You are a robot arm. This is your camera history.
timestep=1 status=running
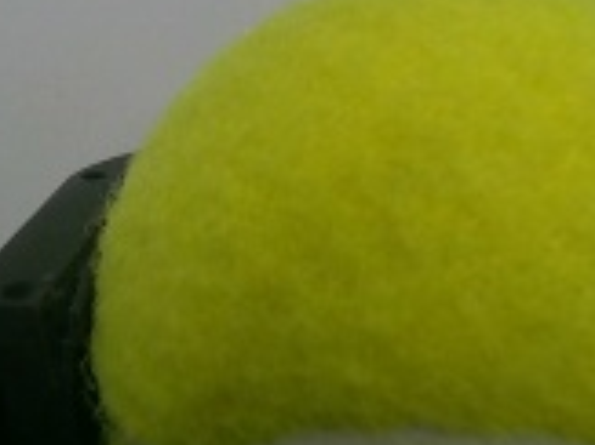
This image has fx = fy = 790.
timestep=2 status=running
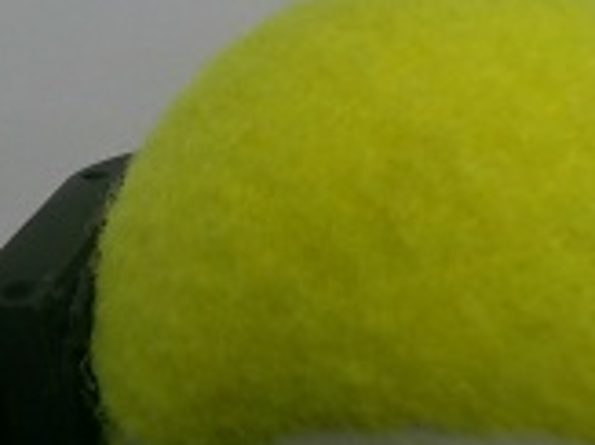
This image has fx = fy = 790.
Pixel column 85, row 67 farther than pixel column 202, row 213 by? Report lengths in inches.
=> 6.6
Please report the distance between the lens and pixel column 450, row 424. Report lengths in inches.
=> 2.1
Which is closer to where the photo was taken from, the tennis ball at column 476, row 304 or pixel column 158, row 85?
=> tennis ball at column 476, row 304
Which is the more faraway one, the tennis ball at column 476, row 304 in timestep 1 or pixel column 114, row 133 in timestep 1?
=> pixel column 114, row 133 in timestep 1
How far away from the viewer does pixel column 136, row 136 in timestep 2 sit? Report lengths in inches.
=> 8.9
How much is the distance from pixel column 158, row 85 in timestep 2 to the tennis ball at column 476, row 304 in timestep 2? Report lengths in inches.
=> 7.6
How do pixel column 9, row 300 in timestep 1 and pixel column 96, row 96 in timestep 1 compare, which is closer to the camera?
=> pixel column 9, row 300 in timestep 1
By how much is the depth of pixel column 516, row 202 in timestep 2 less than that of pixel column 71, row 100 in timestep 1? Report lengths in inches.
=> 5.3
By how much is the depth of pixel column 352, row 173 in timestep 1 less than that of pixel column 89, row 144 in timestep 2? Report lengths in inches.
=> 6.6
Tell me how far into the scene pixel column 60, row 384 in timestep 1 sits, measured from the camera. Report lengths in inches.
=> 2.9
